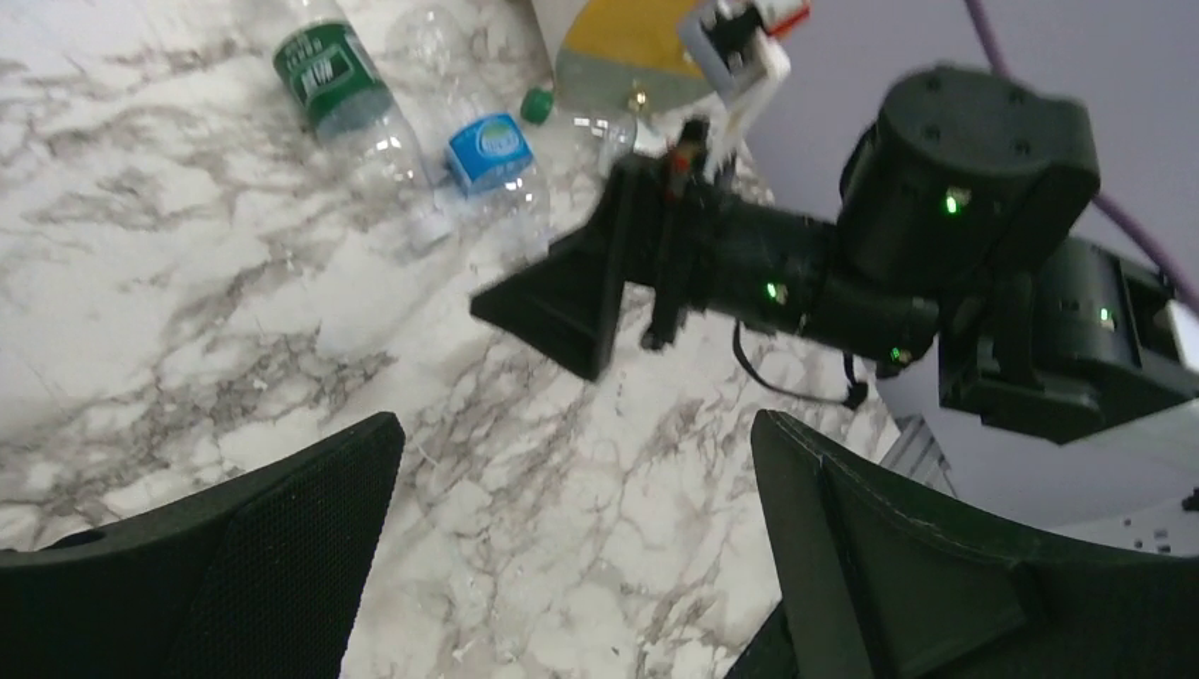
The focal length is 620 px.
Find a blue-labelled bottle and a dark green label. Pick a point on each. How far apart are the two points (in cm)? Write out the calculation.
Blue-labelled bottle: at (488, 159), depth ≈ 48.2 cm
Dark green label: at (327, 71), depth ≈ 41.8 cm
Gap across the image ≈ 10.7 cm
Depth gap = 48.2 - 41.8 = 6.4 cm
Total distance = sqrt(gap across the image^2 + depth gap^2) = sqrt(10.7^2 + 6.4^2) = 12.5 cm
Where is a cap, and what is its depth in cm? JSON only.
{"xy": [539, 98], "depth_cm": 54.8}
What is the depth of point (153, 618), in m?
0.068
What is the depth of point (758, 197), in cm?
78.2
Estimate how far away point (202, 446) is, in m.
0.365
